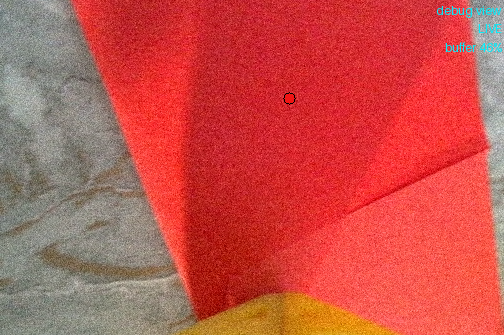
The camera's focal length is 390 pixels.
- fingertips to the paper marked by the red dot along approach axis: 15 millimeters.
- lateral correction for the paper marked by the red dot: Right 2 millimeters.
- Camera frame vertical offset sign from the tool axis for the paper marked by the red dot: Up.
